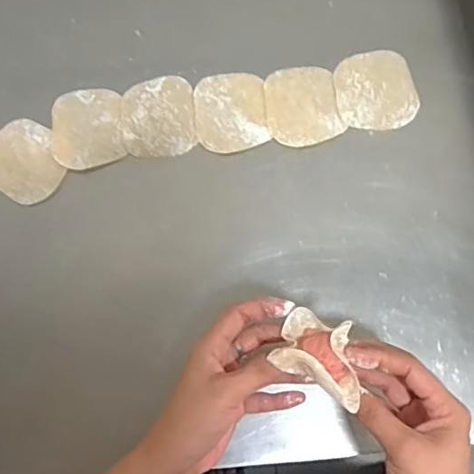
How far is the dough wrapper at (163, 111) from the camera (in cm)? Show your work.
Edges: (159, 77), (159, 158)
Physical size ≈ 7.9 cm
Apparent size = 158 - 77 = 81 px
Focal length ≈ 580 px
Distance = focal length × physical size / apparent size = 580 × 7.9 / 81 = 56.6 cm
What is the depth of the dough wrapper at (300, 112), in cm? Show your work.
Edges: (266, 123), (344, 123)
Physical size ≈ 7.5 cm
Apparent size = 344 - 266 = 78 px
Distance = focal length × physical size / apparent size = 580 × 7.5 / 78 = 55.8 cm
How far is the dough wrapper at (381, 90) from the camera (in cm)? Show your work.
Edges: (334, 90), (417, 91)
Physical size ≈ 8.0 cm
Apparent size = √((417 - 334)² + (91 - 90)²) = 83 px
Distance = focal length × physical size / apparent size = 580 × 8.0 / 83 = 55.9 cm
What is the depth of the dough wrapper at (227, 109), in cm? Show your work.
Edges: (232, 73), (232, 154)
Physical size ≈ 7.8 cm
Apparent size = 154 - 73 = 81 px
Distance = focal length × physical size / apparent size = 580 × 7.8 / 81 = 55.9 cm
